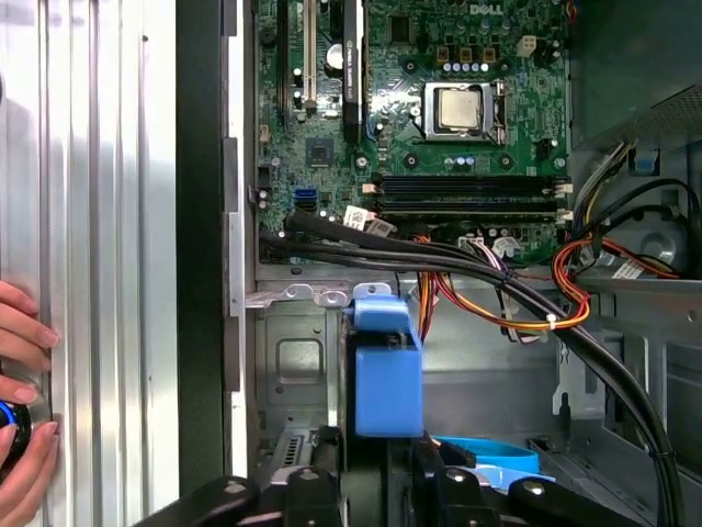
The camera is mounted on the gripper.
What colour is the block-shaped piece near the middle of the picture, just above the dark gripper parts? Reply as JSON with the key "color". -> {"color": "blue"}
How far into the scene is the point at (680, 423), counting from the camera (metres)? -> 0.238 meters
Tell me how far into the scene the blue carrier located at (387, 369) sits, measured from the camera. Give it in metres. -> 0.129 meters
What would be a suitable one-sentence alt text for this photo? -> A gripper reaches over an open desktop computer with its motherboard and cables exposed, while a person's fingers show at the left edge.
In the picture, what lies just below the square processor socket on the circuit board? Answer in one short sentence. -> Long black memory slots lie just below the processor socket.
